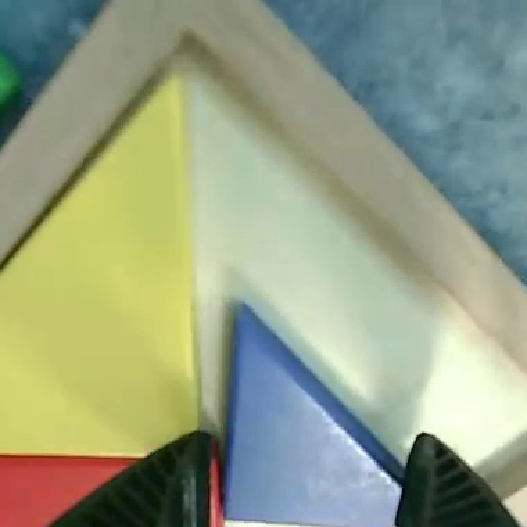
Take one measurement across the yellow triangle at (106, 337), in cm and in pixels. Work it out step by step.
Physical span ≈ 4.3 cm
Opposite edges: (12, 257), (198, 415)
Apparent span = √((198 - 12)² + (415 - 257)²) = 244 px
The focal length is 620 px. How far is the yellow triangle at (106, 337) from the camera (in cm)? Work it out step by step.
Distance = focal length × physical span / apparent span = 620 × 4.3 / 244 = 10.9 cm
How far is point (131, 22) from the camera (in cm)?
8.9
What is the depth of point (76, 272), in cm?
10.6
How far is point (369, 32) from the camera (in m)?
0.10
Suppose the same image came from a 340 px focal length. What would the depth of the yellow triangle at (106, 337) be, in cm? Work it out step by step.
Distance = focal length × physical span / apparent span = 340 × 4.3 / 244 = 6.0 cm
